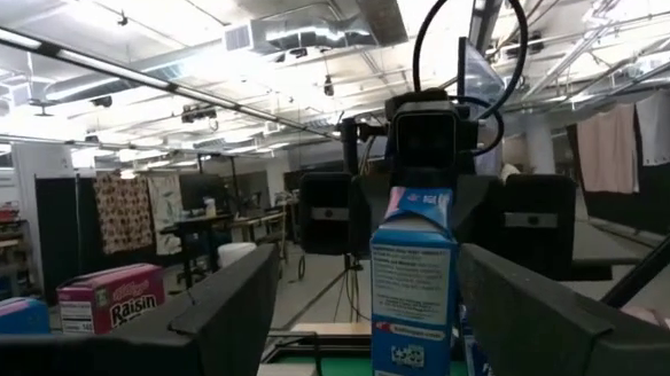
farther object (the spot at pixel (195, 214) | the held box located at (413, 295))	spot at pixel (195, 214)
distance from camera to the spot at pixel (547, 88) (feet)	16.9
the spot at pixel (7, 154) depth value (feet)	15.5
